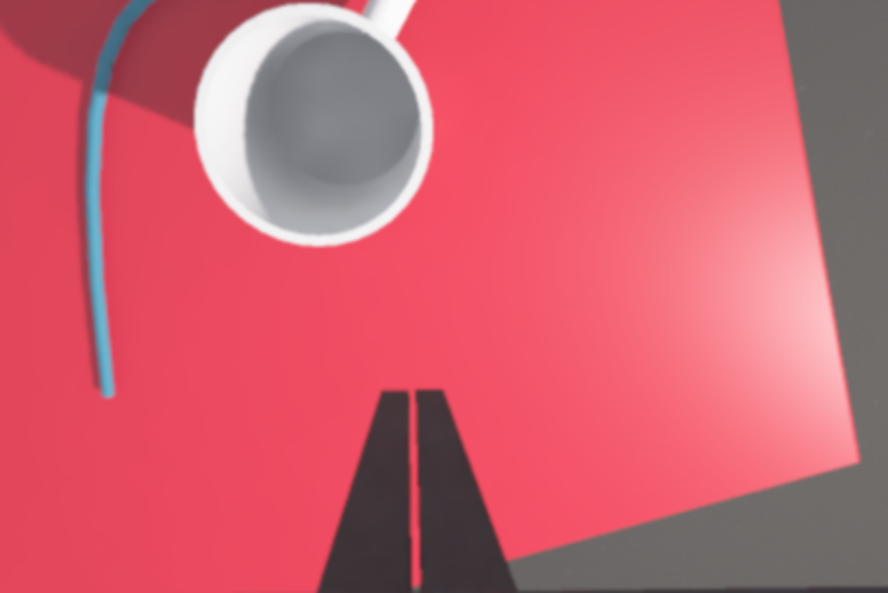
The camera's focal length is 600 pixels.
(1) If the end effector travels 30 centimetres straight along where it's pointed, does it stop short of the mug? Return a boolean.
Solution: false
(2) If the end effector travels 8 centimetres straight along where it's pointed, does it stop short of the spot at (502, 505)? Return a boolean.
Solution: true
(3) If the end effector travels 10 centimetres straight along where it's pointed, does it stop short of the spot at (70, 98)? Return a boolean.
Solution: true
